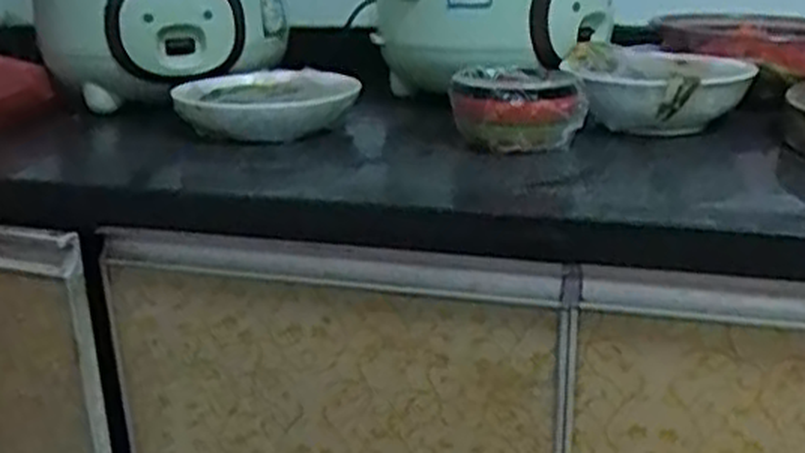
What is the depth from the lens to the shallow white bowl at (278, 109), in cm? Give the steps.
Opposite edges: (170, 96), (361, 89)
Physical size across the view ≈ 19.0 cm
Size in pixels = √((361 − 170)² + (96 − 89)²) = 191 px
Focal length ≈ 840 px
Distance from the camera = focal length × physical size ÷ size in pixels = 840 × 19.0 ÷ 191 = 83.6 cm
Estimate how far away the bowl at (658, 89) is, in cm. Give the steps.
Opposite edges: (560, 68), (748, 90)
Physical size across the view ≈ 17.7 cm
Size in pixels = √((748 − 560)² + (90 − 68)²) = 189 px
Distance from the camera = focal length × physical size ÷ size in pixels = 840 × 17.7 ÷ 189 = 78.7 cm
